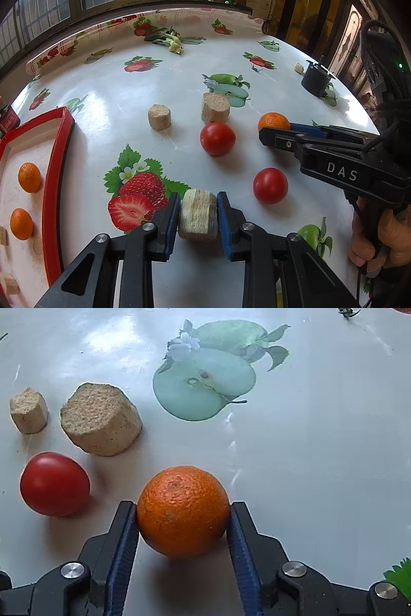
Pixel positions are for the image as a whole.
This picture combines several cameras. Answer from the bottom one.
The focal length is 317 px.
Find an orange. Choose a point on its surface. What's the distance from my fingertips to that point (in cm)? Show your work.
Where the fingertips would meet: at (183, 516), depth ≈ 12.9 cm
Orange: at (182, 510), depth ≈ 10.7 cm
Ahead = object depth - fingertip depth = 10.7 - 12.9 = -2.2 cm
Right of the fingertips ≈ -0.1 cm
Down from the fingertips ≈ -0.8 cm
Distance = sqrt(ahead^2 + right^2 + down^2) = sqrt((-2.2)^2 + (-0.1)^2 + (-0.8)^2) = 2.3 cm
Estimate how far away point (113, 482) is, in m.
0.15
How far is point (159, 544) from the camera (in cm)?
11.0
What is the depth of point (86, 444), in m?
0.15
